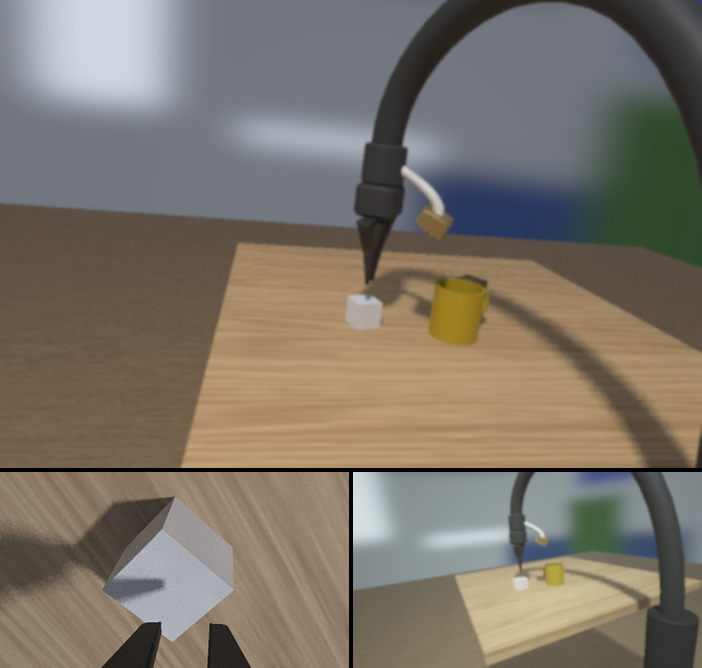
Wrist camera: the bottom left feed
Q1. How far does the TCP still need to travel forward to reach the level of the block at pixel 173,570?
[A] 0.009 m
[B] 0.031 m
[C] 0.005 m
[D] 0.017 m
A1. [B]

